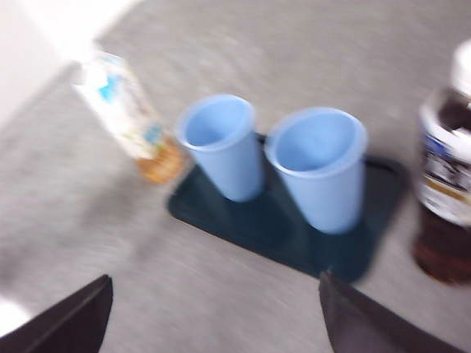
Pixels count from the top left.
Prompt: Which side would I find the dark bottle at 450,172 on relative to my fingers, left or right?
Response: right

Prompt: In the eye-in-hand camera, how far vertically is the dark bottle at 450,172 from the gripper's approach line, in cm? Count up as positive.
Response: 0.3

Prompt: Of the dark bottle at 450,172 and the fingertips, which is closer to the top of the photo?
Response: the dark bottle at 450,172

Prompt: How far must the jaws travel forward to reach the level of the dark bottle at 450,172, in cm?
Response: 11.4

